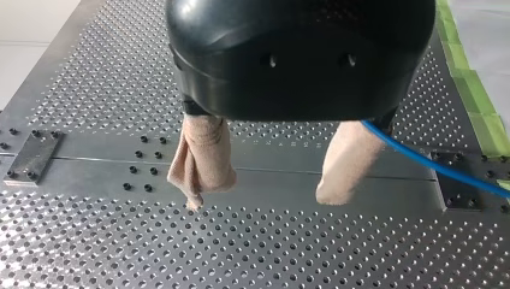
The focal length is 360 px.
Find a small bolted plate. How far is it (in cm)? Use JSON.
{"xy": [25, 171], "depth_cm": 53.2}
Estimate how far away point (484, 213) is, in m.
0.501
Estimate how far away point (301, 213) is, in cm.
50.2
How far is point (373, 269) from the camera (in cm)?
45.8
